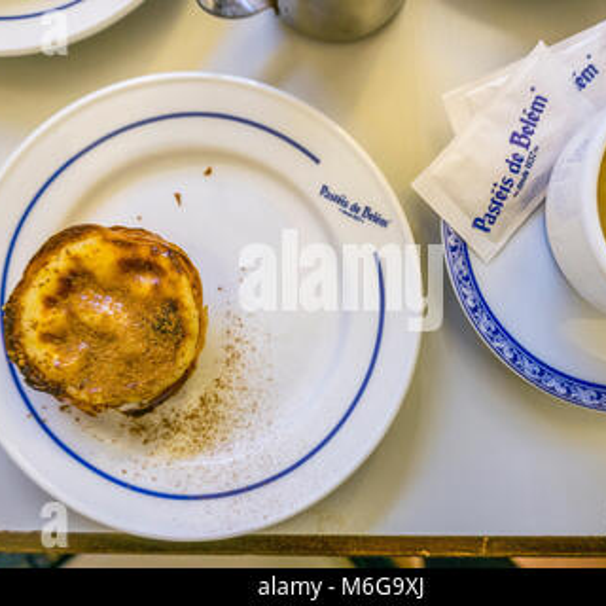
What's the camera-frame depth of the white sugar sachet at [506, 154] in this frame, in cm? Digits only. 28.2
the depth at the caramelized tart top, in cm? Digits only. 28.0
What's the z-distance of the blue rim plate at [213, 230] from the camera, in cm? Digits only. 30.7
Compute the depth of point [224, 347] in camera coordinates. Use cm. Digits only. 30.2
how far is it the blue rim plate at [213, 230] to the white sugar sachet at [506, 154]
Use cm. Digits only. 11.8
